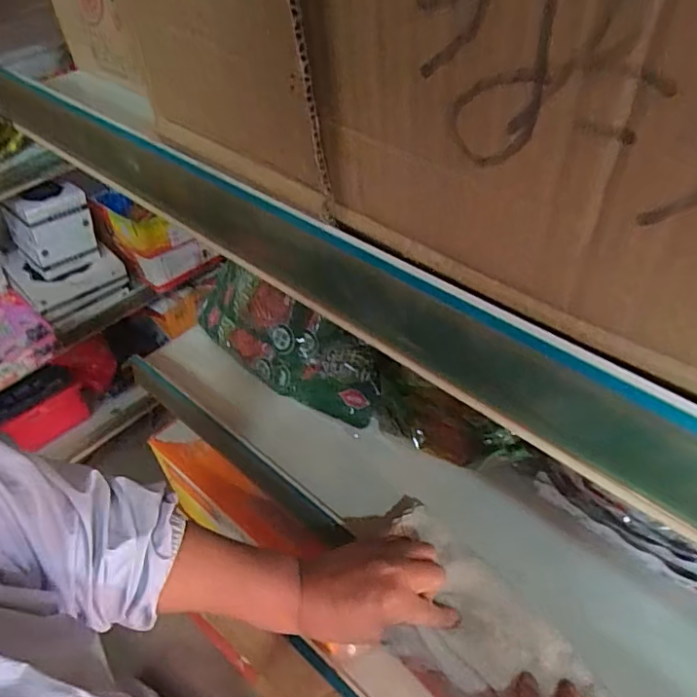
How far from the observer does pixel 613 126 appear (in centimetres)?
17.1

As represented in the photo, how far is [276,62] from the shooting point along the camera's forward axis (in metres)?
0.23

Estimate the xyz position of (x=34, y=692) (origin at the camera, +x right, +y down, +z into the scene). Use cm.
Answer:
(-13.3, 14.6, 21.9)

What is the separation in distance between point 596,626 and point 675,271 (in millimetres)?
405

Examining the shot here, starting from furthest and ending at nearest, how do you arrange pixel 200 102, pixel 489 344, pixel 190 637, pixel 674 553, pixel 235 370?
1. pixel 190 637
2. pixel 235 370
3. pixel 674 553
4. pixel 200 102
5. pixel 489 344

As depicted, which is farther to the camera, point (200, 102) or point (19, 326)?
point (19, 326)

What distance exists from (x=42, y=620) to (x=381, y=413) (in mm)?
397

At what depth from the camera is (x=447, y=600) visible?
47.1 centimetres

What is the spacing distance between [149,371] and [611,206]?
59.7cm

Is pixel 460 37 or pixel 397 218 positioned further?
pixel 397 218

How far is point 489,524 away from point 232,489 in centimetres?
34.8

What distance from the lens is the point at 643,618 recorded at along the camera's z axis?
1.525 ft

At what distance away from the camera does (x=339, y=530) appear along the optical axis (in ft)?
1.74

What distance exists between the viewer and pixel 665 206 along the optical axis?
6.87 inches

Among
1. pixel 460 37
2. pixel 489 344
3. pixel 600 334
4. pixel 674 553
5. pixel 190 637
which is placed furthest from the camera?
pixel 190 637

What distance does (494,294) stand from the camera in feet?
0.80

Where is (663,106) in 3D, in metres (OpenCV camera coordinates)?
(0.087, -0.066, 0.159)

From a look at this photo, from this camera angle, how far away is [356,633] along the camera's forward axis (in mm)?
408

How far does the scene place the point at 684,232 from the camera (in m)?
0.18

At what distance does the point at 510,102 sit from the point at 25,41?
50.49 inches

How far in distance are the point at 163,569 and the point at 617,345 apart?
1.025ft

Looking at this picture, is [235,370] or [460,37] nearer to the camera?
[460,37]

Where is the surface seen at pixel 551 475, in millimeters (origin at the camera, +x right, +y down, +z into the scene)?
(194, 123, 524)
